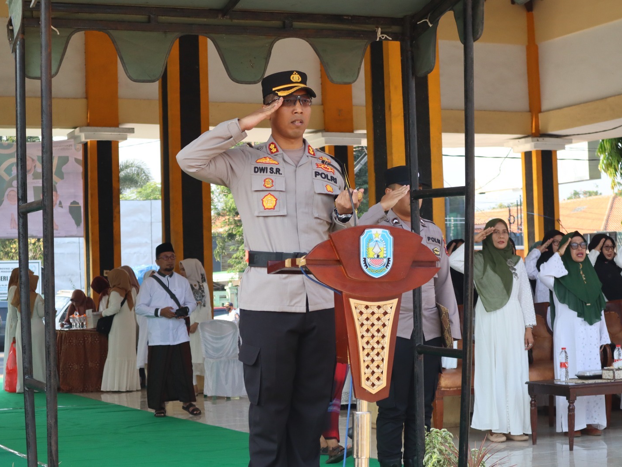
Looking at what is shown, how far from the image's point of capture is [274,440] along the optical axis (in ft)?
9.86

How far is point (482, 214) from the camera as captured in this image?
39980 millimetres

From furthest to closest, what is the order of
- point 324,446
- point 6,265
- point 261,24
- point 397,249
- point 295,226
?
point 6,265 > point 324,446 > point 261,24 > point 295,226 > point 397,249

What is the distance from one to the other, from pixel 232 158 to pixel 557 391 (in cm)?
414

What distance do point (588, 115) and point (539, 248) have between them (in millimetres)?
5030

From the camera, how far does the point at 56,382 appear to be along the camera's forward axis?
2984 millimetres

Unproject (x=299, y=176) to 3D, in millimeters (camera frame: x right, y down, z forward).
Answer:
(-45, -216, 3164)

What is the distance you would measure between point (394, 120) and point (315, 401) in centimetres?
451

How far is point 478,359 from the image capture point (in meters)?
6.70

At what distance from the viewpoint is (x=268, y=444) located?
9.84ft

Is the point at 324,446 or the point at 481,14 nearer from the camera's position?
the point at 481,14

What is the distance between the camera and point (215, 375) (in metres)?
9.47

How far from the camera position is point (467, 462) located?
3383mm

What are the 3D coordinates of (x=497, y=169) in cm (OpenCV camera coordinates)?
(698, -238, 3114)

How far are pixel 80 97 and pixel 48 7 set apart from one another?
9877mm

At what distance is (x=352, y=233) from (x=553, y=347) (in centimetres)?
562

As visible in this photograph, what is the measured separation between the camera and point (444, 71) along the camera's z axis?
1295 centimetres

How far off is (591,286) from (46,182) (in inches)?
213

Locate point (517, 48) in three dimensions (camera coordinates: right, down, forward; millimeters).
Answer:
(3368, -3015, 13569)

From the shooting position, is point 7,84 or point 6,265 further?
point 6,265

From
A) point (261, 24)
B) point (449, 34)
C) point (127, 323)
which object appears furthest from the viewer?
point (449, 34)

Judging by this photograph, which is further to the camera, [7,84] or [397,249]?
[7,84]

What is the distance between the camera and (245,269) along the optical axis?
3.08m
